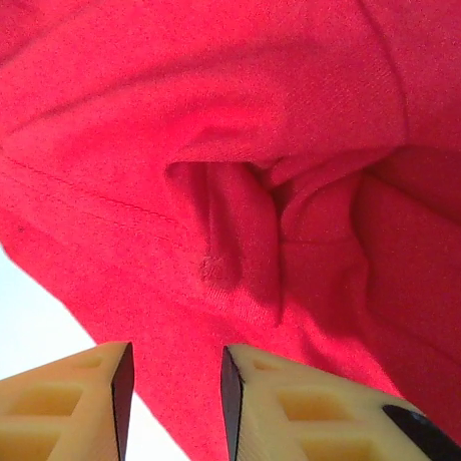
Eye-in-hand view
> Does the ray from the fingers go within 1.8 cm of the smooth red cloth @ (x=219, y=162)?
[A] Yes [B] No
B
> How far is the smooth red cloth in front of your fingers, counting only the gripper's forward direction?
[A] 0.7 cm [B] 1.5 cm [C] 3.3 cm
C
